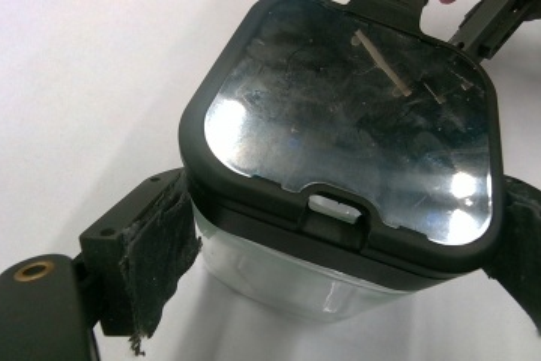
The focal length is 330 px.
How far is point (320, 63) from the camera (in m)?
0.083
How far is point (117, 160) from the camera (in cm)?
15.5
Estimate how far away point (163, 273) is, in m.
0.078
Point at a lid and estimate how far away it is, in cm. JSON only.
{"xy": [340, 119], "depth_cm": 7.6}
